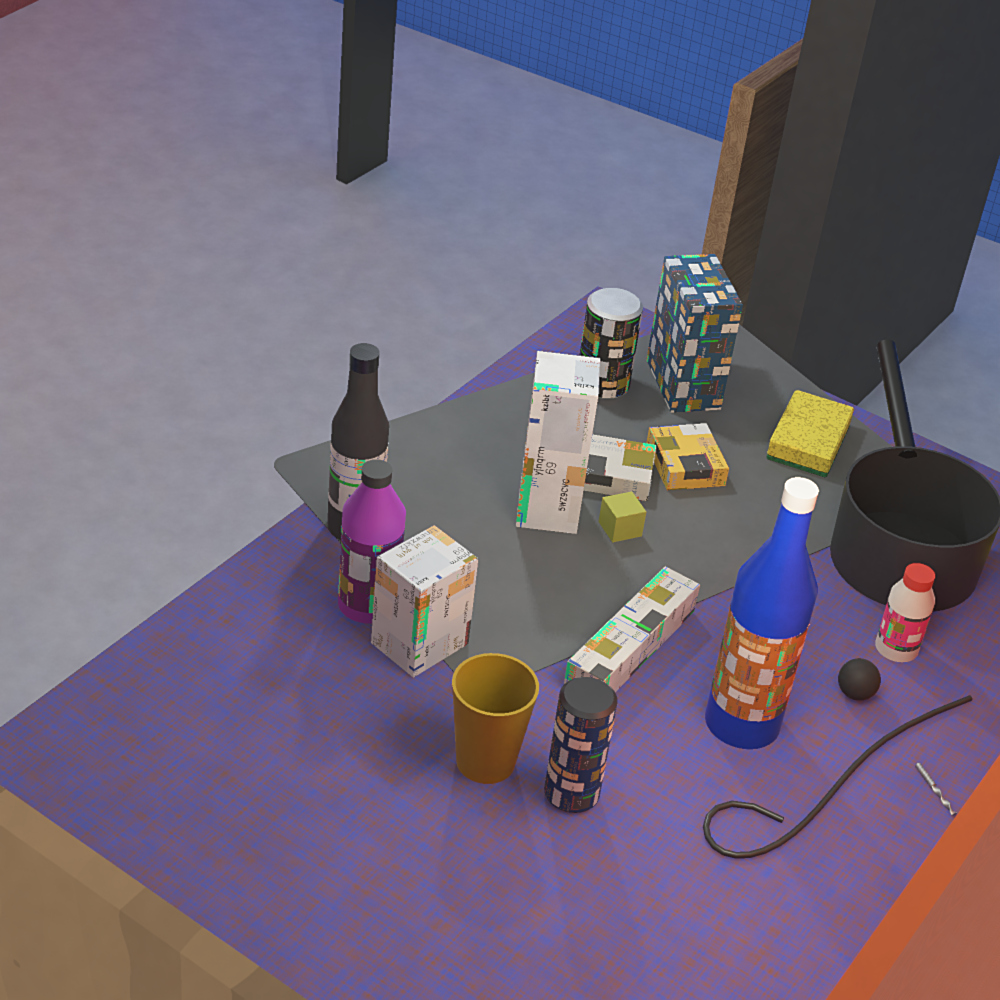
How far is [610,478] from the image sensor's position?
209.8cm

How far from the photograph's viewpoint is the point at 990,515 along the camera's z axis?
80.24 inches

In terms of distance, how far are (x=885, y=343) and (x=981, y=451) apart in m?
1.711

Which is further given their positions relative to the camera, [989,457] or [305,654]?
[989,457]

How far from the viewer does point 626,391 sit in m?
2.259

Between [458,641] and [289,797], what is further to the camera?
[458,641]

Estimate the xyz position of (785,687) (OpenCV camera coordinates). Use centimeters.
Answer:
(27.3, 17.9, 179.0)

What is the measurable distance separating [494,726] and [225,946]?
2.371 ft

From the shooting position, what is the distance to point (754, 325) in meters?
3.397

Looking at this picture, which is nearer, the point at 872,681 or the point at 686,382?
the point at 872,681

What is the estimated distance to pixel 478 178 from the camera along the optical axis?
14.627ft

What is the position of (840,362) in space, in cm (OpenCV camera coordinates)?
(66.4, -26.8, 364.6)

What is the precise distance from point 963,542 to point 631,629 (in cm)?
44.9

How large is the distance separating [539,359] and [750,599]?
0.397 metres

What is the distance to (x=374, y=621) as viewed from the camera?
1.873m

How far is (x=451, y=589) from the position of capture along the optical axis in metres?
1.827

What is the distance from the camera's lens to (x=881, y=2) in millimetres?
2967
